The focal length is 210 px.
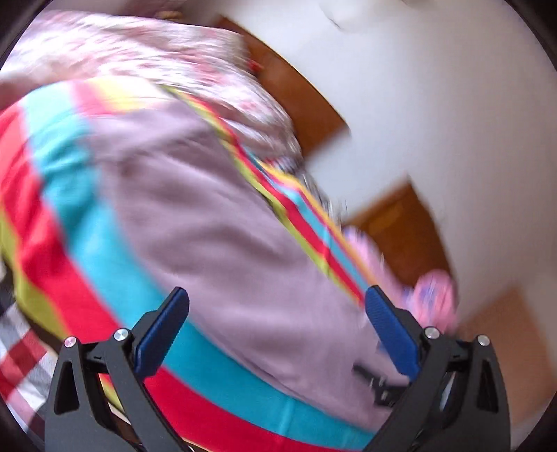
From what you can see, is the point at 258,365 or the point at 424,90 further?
the point at 424,90

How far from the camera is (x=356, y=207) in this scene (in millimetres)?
1724

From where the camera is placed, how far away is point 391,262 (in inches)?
64.74

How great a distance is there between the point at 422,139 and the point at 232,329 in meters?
1.870

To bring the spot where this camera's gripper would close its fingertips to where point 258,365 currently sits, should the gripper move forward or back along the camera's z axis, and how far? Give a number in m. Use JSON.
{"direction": "forward", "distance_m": 0.021}

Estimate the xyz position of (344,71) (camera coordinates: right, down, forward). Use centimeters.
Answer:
(51.3, -121.0, 126.9)

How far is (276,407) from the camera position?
0.138 meters

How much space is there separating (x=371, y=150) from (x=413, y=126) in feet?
1.411

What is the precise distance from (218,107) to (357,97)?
1156mm

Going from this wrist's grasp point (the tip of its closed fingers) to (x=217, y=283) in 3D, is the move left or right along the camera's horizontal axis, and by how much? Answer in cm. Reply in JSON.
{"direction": "left", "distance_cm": 4.9}

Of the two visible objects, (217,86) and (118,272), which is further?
(217,86)

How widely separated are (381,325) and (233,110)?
97.6 cm

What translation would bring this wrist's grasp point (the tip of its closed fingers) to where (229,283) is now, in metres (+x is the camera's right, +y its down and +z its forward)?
(-0.041, 0.012, 0.046)

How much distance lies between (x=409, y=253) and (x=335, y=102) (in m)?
1.389

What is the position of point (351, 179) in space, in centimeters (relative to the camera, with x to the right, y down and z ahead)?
(58.9, -39.6, 164.0)

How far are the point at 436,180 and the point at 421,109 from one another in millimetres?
615

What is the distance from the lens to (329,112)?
141.2 cm

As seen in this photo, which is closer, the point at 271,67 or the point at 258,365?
the point at 258,365

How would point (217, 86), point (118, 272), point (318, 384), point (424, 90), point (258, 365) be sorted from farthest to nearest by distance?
point (424, 90) → point (217, 86) → point (318, 384) → point (258, 365) → point (118, 272)

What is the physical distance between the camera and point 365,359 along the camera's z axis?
0.235 metres

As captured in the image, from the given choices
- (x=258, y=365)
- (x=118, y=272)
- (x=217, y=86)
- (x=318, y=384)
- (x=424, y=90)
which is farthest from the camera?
(x=424, y=90)

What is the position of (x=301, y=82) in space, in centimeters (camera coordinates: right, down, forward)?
(17.9, -110.6, 134.9)

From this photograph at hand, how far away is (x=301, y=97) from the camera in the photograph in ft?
4.610

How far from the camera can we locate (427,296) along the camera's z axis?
1.474m

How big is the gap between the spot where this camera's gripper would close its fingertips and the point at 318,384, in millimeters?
140

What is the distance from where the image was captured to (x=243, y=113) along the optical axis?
2.970ft

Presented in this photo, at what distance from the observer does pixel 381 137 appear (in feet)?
4.699
